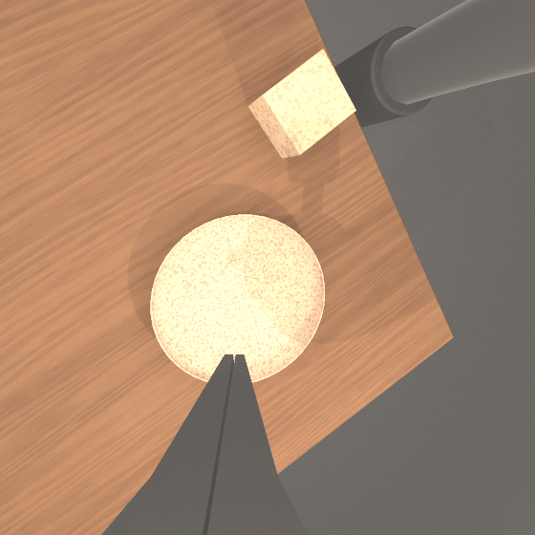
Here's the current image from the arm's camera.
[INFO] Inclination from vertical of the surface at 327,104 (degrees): 90°
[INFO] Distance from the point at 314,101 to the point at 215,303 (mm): 234 millimetres
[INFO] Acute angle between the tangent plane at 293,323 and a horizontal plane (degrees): 22°
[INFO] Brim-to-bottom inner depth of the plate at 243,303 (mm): 23 millimetres
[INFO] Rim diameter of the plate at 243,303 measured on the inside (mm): 193 millimetres
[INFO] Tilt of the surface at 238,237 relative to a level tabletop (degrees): 19°
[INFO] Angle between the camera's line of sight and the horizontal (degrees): 69°
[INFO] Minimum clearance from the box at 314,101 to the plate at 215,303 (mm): 66 millimetres
